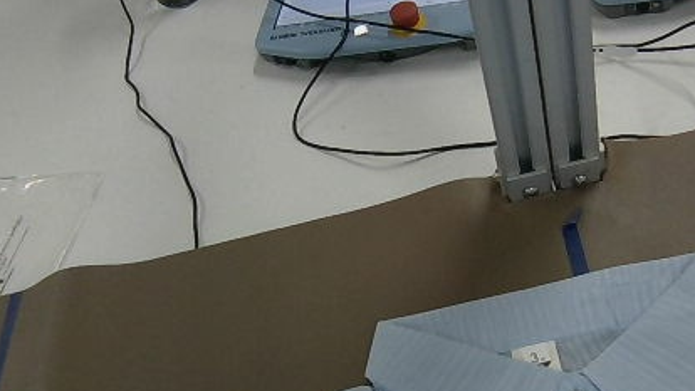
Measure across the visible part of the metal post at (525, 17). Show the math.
Real span: about 6.0 cm
Opposite edges: (474, 27), (587, 6)
Apparent span = sqrt((587 - 474)^2 + (27 - 6)^2) = 115 px
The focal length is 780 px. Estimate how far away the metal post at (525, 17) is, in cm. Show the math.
Depth = focal length * real span / apparent span = 780 * 6.0 / 115 = 40.7 cm
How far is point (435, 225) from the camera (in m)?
0.520
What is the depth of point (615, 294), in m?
0.457
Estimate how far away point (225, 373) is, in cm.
48.8
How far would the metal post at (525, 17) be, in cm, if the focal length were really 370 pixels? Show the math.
Depth = focal length * real span / apparent span = 370 * 6.0 / 115 = 19.3 cm
